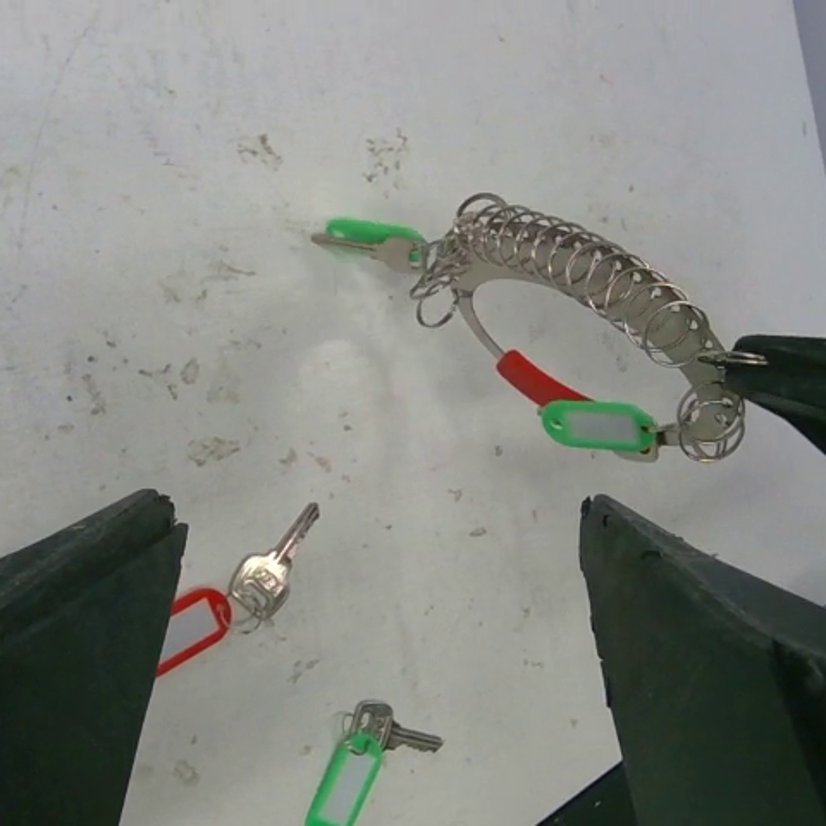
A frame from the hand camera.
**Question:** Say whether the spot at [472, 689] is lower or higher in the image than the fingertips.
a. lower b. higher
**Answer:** a

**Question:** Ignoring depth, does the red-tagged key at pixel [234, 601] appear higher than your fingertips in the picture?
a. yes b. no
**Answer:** b

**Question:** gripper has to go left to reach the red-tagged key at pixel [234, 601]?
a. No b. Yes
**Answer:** b

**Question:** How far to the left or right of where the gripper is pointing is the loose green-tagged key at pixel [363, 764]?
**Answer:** left 0.4 in

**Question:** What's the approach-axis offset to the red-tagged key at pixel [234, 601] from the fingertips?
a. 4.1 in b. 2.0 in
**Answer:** b

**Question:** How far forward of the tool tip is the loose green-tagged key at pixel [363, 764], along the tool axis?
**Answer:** 0.3 in

